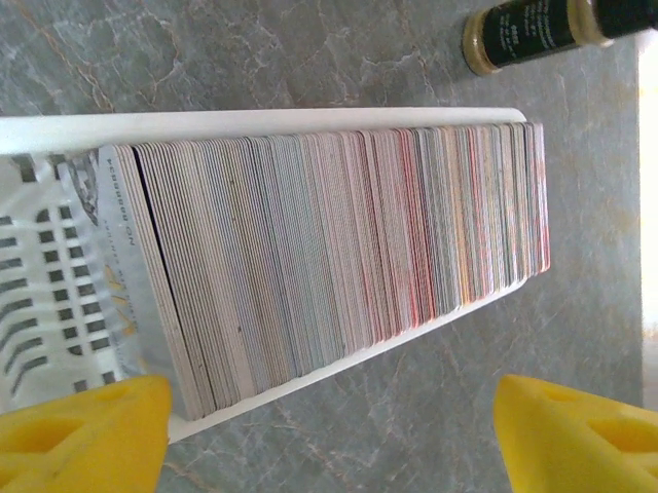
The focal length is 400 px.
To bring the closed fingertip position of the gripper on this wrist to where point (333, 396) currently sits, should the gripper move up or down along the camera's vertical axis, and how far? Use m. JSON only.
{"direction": "down", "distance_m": 0.051}

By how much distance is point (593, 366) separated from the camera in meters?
0.416

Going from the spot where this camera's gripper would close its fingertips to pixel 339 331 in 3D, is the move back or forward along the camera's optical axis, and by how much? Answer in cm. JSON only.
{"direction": "forward", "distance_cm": 5.7}

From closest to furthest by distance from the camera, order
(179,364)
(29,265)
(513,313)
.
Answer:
(179,364) → (29,265) → (513,313)

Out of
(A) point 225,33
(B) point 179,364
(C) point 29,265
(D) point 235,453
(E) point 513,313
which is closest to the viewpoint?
(B) point 179,364

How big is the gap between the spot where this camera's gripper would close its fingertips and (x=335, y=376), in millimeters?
135

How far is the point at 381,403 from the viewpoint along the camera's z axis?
245 millimetres

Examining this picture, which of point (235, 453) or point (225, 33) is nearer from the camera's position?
point (225, 33)

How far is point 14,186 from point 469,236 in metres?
0.181

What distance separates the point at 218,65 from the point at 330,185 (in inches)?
3.13

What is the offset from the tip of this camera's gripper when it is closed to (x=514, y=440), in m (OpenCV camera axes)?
(0.038, 0.007, -0.008)

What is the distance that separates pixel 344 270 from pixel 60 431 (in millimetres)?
97

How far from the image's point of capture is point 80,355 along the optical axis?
5.95 inches

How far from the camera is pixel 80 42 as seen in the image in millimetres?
144

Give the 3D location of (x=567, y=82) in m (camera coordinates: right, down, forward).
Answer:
(0.197, -0.135, 0.335)

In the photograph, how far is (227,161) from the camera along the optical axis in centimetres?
12.2

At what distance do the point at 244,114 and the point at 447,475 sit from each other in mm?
286

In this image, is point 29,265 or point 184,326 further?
point 29,265

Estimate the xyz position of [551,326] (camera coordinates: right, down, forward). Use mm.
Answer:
(195, 74, 357)

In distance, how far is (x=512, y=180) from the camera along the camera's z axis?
0.207 meters

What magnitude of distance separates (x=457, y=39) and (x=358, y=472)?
10.85 inches

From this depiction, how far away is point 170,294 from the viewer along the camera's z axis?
115 millimetres

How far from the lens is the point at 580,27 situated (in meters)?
0.203

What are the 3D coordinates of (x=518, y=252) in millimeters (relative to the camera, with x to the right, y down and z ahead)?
(99, 5, 214)

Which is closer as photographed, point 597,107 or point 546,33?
point 546,33

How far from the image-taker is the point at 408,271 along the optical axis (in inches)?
6.60

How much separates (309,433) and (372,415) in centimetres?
4.4
